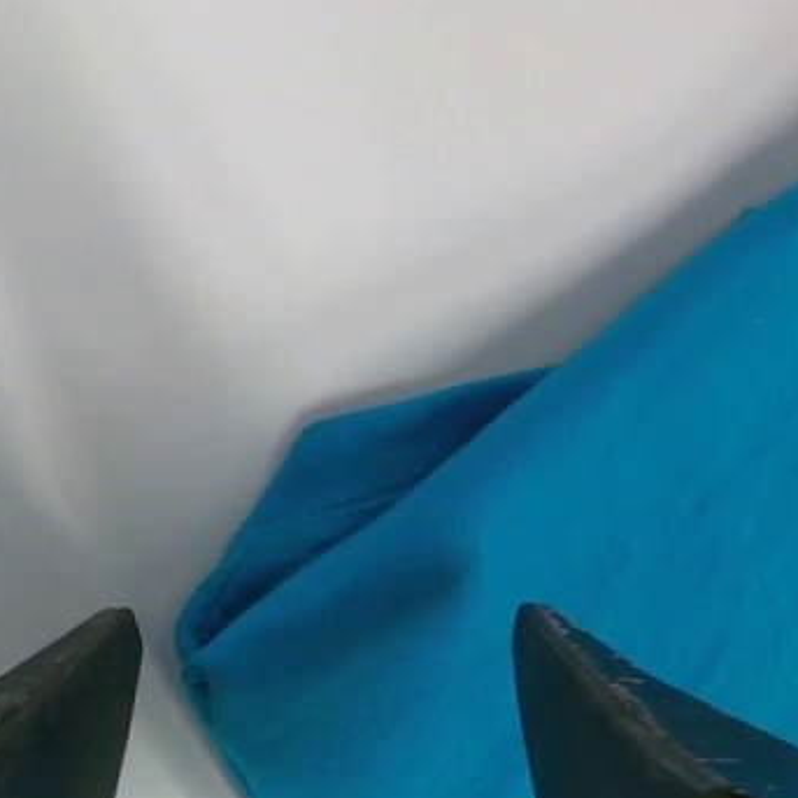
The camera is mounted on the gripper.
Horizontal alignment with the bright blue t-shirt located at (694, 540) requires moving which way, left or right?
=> right
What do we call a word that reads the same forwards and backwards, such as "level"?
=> A word that reads the same in both directions is called a palindrome.
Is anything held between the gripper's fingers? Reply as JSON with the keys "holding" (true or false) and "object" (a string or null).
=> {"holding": false, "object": null}
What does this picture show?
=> A piece of bright blue fabric with a folded edge lies on a plain whitish surface, with two dark gripper fingertips showing at the bottom of the view.
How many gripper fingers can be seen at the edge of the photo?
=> Two fingers
